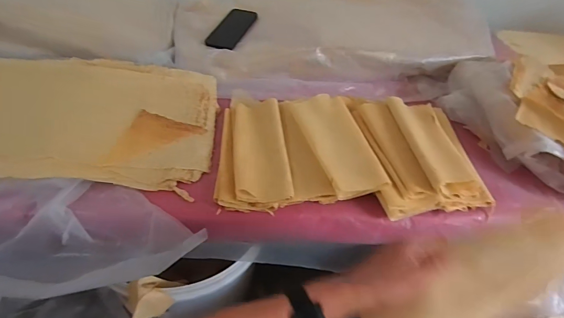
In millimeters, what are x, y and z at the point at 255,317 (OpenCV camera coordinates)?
(-32, 188, 432)

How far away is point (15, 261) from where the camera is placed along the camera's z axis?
0.611 metres

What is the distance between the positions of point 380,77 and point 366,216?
1.280 feet

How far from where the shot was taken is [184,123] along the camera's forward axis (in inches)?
29.90

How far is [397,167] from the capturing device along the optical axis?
0.688m

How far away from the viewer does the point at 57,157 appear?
0.643 meters

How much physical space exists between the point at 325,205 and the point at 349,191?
6.0cm

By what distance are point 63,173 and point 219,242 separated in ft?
0.990

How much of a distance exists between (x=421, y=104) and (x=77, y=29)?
81.5 cm

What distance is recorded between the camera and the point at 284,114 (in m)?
0.781

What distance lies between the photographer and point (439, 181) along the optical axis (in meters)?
0.640

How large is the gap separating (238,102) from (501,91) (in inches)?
22.58

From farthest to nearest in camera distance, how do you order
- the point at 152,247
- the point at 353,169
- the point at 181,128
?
the point at 181,128 → the point at 353,169 → the point at 152,247

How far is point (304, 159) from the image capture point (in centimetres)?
70.7

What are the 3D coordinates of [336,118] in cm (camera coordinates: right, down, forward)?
(11.5, -8.6, 76.9)

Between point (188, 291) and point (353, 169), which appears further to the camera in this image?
point (188, 291)

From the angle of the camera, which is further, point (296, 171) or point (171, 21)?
point (171, 21)

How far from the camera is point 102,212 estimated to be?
63.0 cm

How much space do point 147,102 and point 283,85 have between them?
309 mm

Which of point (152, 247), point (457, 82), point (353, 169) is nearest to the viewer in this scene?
point (152, 247)

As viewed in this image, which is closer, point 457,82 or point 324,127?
point 324,127

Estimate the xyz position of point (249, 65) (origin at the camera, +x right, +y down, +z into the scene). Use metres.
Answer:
(-0.077, -0.220, 0.859)

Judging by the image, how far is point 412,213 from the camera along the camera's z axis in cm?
65.2
